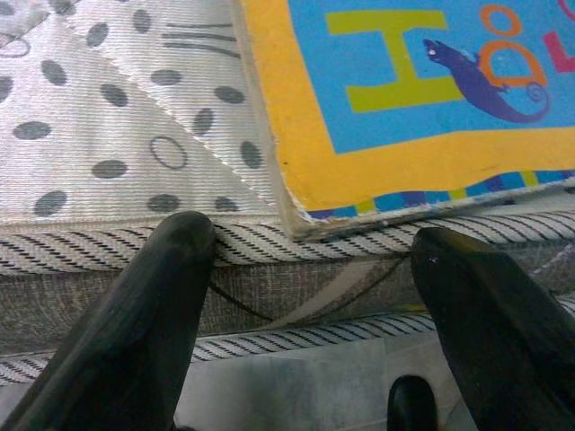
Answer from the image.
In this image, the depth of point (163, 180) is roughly 103 mm.
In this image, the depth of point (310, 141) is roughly 97 mm.
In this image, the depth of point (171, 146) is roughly 107 mm.
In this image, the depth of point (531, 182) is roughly 107 mm.
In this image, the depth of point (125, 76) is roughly 111 mm.
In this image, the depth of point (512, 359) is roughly 61 mm.
